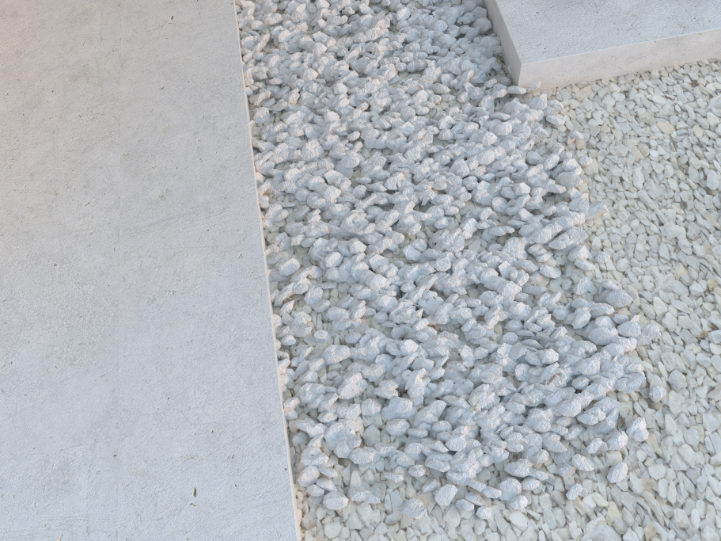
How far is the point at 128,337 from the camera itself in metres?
1.79

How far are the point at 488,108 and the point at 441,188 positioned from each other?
1.20ft

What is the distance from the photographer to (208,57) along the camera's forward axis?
7.74 ft

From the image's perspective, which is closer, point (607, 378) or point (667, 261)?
point (607, 378)

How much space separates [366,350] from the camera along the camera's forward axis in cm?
175

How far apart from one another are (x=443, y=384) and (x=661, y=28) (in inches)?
51.6

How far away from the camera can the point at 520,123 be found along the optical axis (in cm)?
212

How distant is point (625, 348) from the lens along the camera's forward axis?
1.69 m

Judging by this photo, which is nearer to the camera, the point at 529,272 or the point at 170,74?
the point at 529,272

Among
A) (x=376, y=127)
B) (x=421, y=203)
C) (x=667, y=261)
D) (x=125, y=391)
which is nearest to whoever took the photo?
(x=125, y=391)

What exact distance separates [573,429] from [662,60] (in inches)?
49.4

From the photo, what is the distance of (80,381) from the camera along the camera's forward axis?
1728 mm

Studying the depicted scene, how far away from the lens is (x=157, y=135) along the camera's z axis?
2183 millimetres

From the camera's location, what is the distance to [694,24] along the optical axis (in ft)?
7.11

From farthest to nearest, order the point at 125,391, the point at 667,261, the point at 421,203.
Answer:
1. the point at 421,203
2. the point at 667,261
3. the point at 125,391

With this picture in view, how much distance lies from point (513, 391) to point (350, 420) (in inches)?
15.6

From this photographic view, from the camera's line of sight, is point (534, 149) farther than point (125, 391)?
Yes

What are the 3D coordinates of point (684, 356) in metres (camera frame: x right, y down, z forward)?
(0.79, 0.21, 1.70)

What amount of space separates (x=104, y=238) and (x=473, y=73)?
1.22 m

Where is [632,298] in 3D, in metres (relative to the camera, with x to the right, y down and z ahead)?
(0.69, 0.07, 1.80)

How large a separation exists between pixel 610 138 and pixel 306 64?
975 mm

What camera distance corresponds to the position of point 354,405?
166 cm

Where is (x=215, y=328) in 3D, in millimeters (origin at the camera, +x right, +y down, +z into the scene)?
(-372, 149, 1784)
